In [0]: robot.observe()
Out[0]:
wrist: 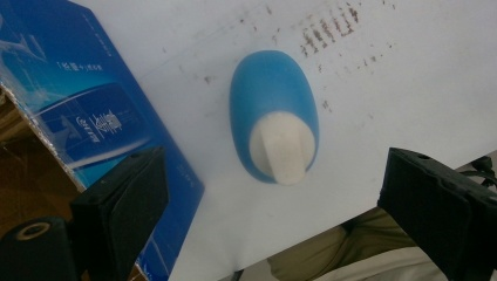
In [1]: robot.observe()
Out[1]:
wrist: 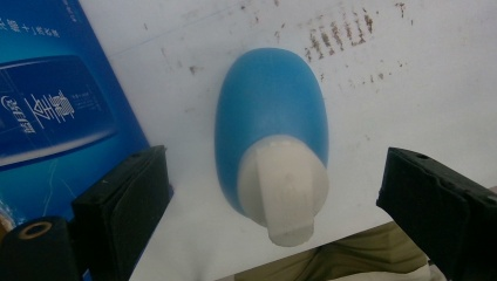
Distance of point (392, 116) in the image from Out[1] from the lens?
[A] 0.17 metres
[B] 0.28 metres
B

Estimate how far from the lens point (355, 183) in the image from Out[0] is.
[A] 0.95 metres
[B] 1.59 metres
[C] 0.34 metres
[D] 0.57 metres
C

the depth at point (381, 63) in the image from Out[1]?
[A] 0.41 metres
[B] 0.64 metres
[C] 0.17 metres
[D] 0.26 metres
D

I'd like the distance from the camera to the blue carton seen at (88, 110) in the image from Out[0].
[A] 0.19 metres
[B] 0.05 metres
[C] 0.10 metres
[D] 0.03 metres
A

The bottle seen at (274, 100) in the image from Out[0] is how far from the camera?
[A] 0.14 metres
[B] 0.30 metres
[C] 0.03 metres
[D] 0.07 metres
A

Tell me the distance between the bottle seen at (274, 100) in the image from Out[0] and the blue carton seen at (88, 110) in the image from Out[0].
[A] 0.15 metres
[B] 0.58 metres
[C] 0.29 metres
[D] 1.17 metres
A

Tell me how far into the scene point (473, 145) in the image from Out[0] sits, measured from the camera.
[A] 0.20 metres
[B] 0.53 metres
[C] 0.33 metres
C

